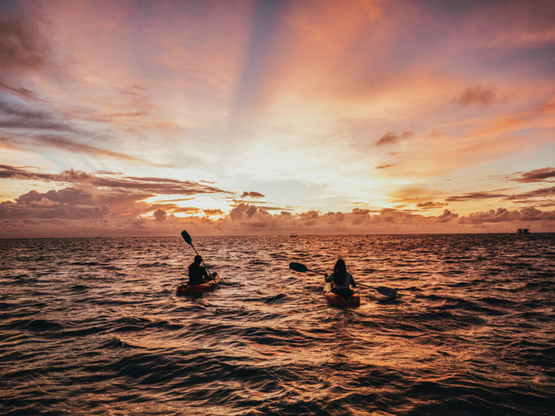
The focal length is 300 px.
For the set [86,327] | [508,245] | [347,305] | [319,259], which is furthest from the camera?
[508,245]

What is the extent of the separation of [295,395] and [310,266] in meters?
24.0

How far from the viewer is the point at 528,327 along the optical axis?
386 inches

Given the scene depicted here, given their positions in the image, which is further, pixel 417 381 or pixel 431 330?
pixel 431 330

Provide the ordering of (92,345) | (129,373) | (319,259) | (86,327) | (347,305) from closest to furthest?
(129,373), (92,345), (86,327), (347,305), (319,259)

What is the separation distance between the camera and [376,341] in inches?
348

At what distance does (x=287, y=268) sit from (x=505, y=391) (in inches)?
954

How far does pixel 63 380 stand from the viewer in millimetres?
6784

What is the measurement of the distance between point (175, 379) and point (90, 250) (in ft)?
274

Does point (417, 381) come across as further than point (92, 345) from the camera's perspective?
No

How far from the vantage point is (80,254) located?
55.9 meters

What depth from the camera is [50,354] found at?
8307 millimetres

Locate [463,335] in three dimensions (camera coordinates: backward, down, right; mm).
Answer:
(-9212, 4074, 5930)

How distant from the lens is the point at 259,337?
31.0 ft

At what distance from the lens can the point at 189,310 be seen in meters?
13.3

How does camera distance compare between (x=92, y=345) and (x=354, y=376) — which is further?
(x=92, y=345)

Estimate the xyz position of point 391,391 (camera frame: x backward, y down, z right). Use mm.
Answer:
(-5931, 3758, 2322)

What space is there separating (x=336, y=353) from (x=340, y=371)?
3.46ft

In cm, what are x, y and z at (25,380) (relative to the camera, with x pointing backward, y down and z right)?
(-675, 389, -563)

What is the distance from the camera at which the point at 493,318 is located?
1096cm

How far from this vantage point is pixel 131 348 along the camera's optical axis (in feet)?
28.5

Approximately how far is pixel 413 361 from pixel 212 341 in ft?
18.9

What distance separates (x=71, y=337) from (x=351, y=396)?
29.9 feet
